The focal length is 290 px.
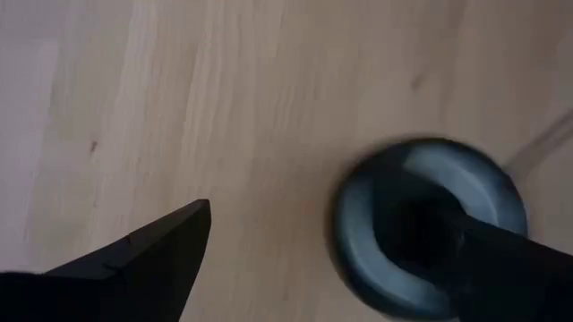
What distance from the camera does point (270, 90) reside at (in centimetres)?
14.7

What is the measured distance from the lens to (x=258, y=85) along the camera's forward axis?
5.85 inches

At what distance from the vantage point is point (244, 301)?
0.14 m

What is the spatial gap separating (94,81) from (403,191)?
172 mm

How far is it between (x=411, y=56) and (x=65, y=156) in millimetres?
193

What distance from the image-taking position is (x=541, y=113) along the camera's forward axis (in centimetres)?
12.9

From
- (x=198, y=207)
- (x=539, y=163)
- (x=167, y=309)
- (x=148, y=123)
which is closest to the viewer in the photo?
(x=167, y=309)

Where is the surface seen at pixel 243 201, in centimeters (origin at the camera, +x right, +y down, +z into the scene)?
(-2.2, 1.9, 14.7)

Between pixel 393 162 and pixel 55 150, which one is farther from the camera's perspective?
pixel 55 150

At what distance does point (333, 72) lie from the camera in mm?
143

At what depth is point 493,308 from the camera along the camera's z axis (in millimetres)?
72

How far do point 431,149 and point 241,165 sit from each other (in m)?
0.09

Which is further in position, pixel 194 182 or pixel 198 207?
pixel 194 182

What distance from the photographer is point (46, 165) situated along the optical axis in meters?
0.17

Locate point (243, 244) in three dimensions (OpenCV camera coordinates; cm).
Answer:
(-2.2, 4.1, 14.5)

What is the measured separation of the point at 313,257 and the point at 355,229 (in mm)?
42

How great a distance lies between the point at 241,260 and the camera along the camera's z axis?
0.14 m

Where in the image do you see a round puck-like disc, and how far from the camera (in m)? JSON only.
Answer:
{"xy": [430, 223], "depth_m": 0.098}
